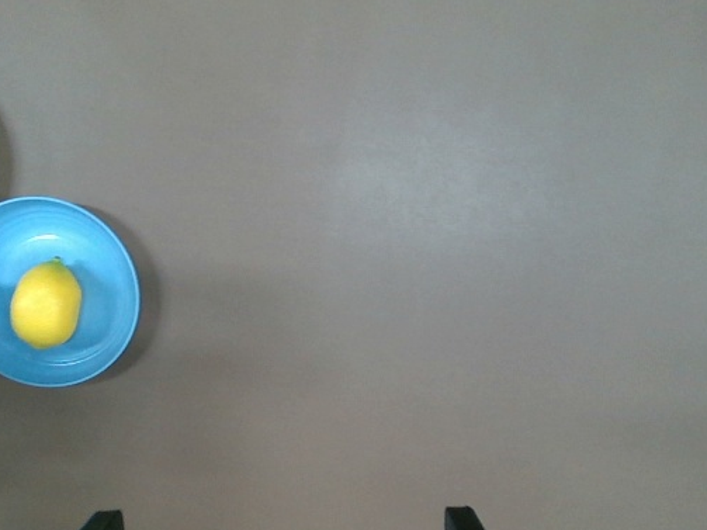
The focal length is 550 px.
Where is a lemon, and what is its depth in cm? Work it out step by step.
Location: (47, 305)
Edge pixels: (46, 262), (46, 347)
Span in pixels = 347 − 262 = 85 px
Actual span ≈ 8.5 cm
Depth = focal length × actual span ÷ span in pixels = 550 × 8.5 ÷ 85 = 55.0 cm
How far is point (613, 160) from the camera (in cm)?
56.9
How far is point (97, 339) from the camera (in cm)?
58.0
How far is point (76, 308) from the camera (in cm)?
54.6
